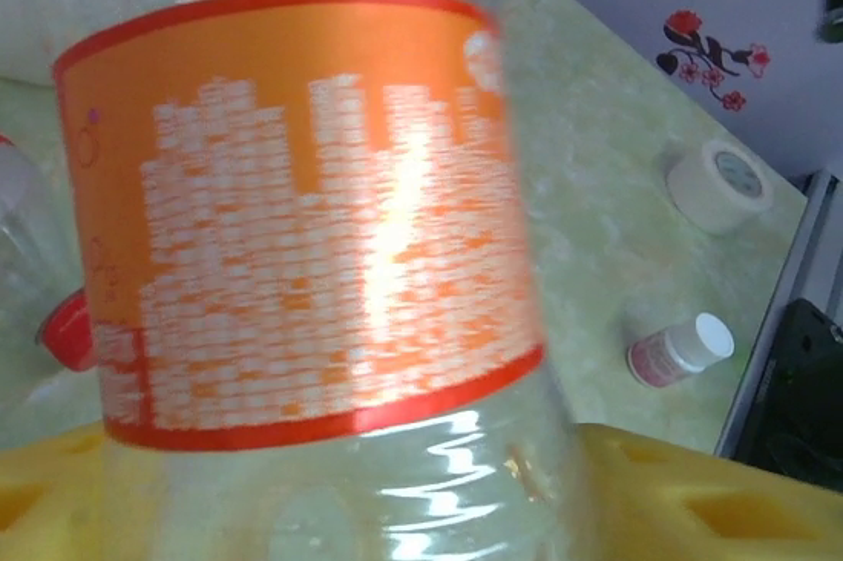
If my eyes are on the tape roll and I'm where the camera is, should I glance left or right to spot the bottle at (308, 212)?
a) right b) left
b
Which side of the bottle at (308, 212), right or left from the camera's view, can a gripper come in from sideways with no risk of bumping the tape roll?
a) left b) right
a
